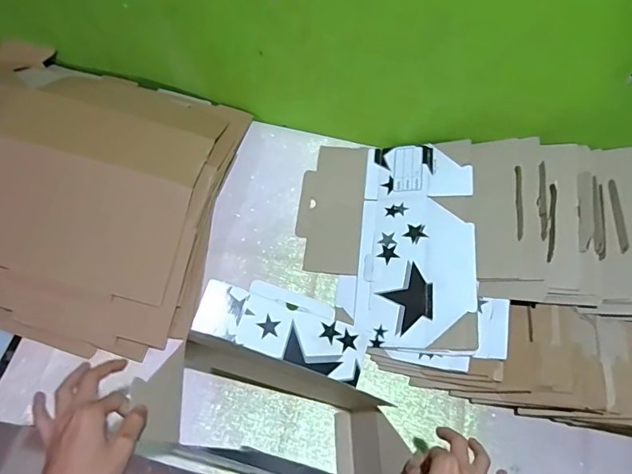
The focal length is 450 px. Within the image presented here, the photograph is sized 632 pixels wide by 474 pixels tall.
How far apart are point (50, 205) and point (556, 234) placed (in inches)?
31.38

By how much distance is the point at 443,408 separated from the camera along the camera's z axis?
69.8 cm

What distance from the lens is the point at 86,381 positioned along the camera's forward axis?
456 mm

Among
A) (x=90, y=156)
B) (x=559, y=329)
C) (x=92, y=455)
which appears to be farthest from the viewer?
(x=90, y=156)

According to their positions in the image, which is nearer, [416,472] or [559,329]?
[416,472]

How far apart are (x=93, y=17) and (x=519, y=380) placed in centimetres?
91.6

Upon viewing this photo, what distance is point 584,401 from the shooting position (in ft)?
2.03

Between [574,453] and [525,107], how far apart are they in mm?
537

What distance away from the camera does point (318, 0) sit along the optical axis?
0.65 metres

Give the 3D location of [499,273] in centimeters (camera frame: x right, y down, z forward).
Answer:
(28.2, 5.6, 69.6)

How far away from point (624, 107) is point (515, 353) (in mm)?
410

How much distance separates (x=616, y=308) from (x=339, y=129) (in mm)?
550

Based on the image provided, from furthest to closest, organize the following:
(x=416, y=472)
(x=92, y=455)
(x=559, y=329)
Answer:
(x=559, y=329) > (x=416, y=472) > (x=92, y=455)

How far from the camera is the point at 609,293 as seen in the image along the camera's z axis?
661 mm

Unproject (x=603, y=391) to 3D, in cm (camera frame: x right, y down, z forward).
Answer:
(39.4, 21.1, 62.2)

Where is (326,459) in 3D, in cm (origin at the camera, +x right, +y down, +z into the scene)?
(1.6, 32.7, 66.8)

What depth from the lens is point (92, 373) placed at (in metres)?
0.47

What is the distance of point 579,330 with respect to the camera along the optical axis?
661mm

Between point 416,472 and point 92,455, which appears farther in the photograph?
point 416,472

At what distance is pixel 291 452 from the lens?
2.209 ft

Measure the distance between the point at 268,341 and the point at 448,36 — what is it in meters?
0.52

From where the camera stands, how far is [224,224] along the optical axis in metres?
0.81
